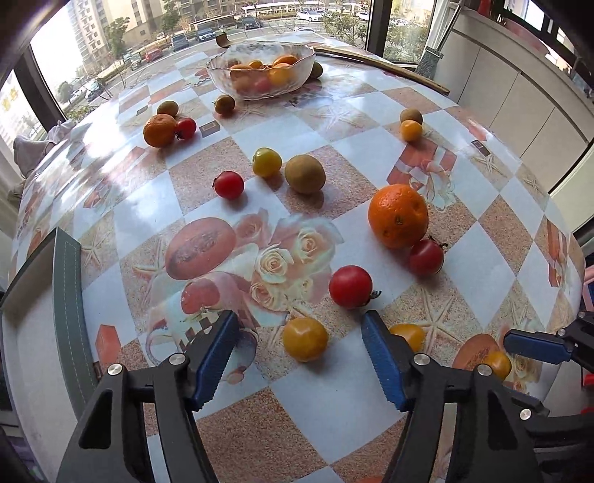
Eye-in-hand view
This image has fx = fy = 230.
1. What does the orange-yellow tomato at <304, 334> measure across, in mm?
22 millimeters
2. Order the red cherry tomato at <227, 185> and the orange-yellow tomato at <304, 334> by distance to the camera: which is closest?
The orange-yellow tomato
3. How far apart are the red cherry tomato at <227, 185> and the orange-yellow tomato at <304, 334> in real space, point to point, in mm?
107 millimeters
